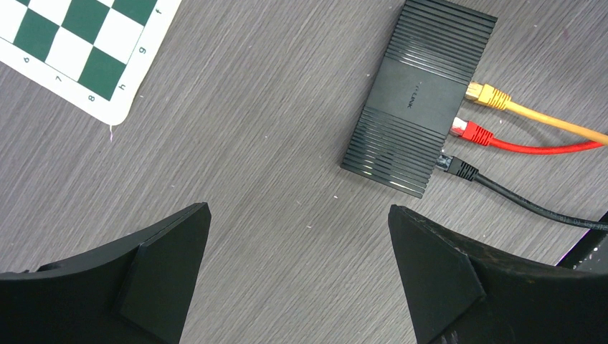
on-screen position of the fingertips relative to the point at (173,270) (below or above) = above
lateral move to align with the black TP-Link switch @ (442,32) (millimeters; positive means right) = 103
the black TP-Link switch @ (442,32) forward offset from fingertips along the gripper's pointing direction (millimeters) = 136
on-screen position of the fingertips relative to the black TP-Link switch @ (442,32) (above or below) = below
